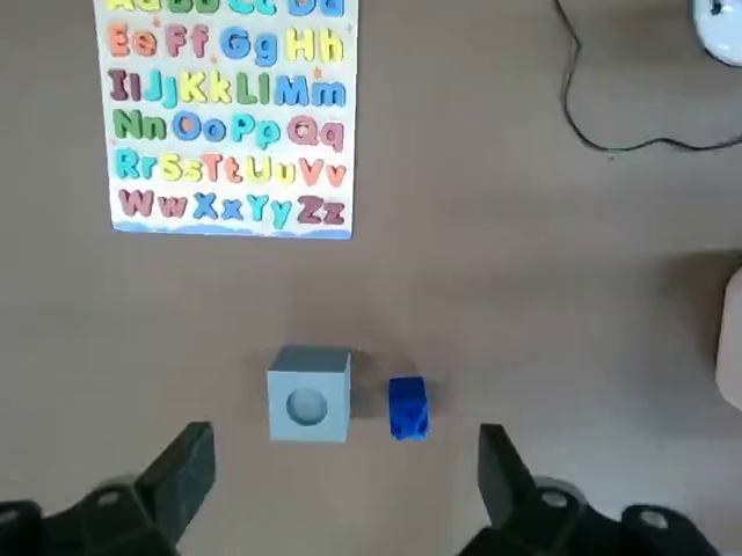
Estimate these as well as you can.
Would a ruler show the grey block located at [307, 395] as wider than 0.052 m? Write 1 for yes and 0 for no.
1

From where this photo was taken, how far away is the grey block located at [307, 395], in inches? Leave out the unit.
21

